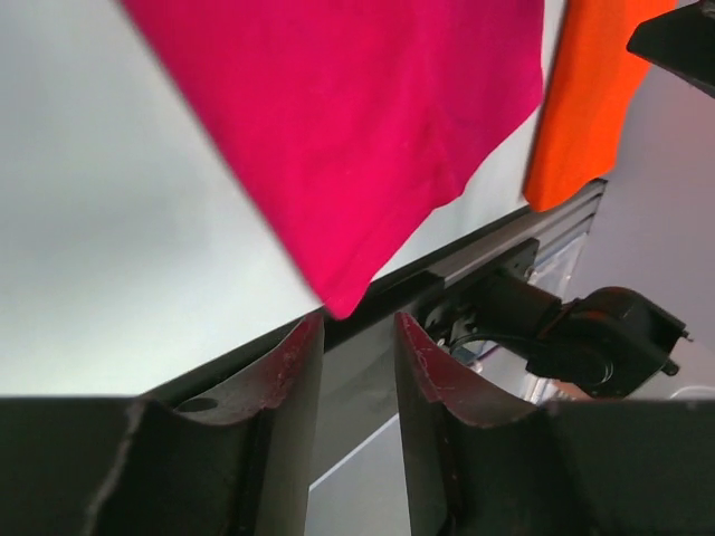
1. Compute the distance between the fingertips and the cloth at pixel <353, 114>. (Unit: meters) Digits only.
0.105
